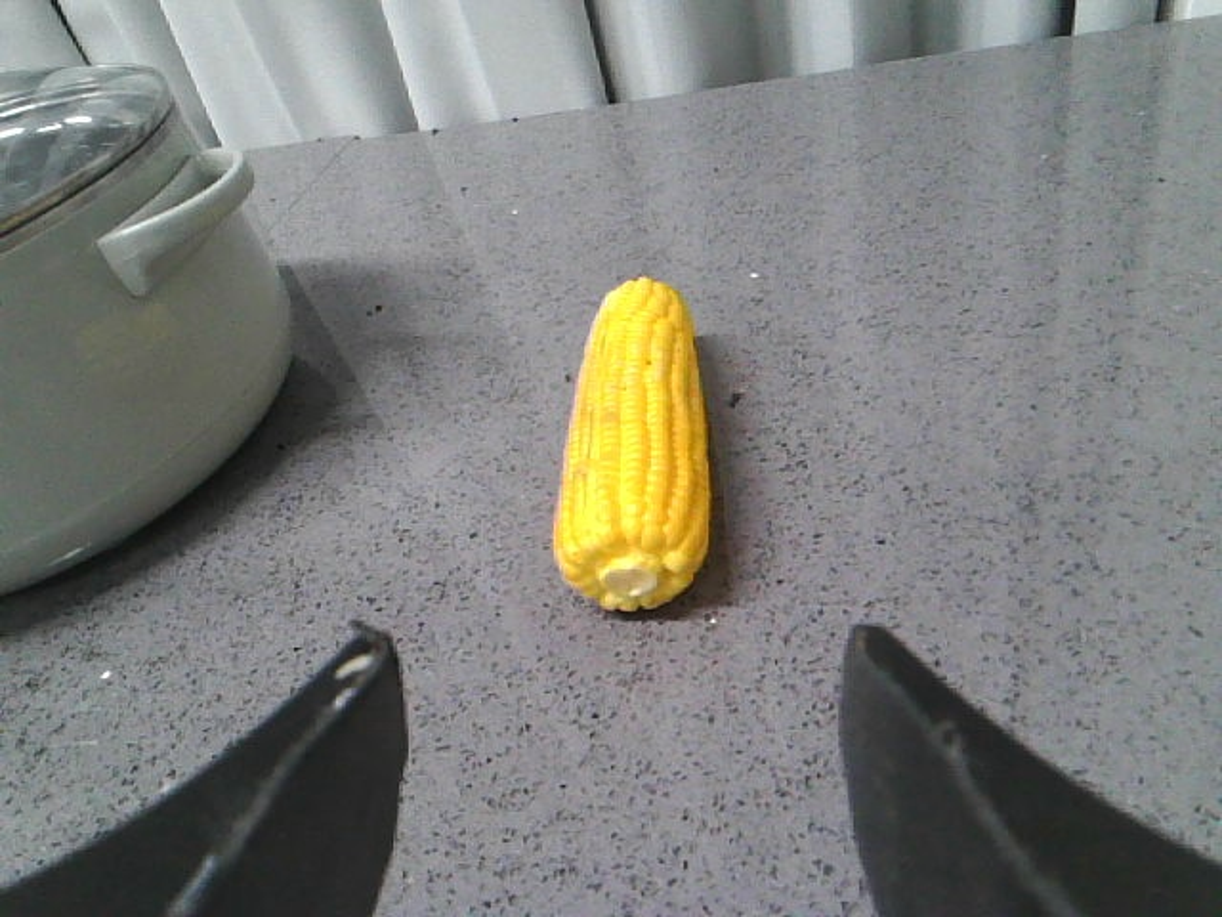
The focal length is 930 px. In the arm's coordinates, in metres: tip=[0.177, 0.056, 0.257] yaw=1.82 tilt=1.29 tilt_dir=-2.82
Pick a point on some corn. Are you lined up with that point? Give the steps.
Corn: at (634, 446)
Going straight down, the gripper lands: below the image
Offset right in the image ≈ -0.015 m
Offset up in the image ≈ 0.166 m
Image right, in the arm's axes = (cos(yaw), sin(yaw)) = (cos(1.82), sin(1.82)) = (-0.247, 0.969)
Image up, in the arm's axes = (-sin(yaw), cos(yaw)) = (-0.969, -0.247)
Move = offset right * image right + offset up * image up = -0.015 * (-0.247, 0.969) + 0.166 * (-0.969, -0.247) = (-0.157, -0.056) m
Goal = tip + move = (0.177, 0.056) + (-0.157, -0.056) = (0.020, 0.000) m
Distance to move = sqrt((-0.157)^2 + (-0.056)^2) = 0.167 m
Lined up (within 0.02 m)? 0.167 >= 0.02, so no
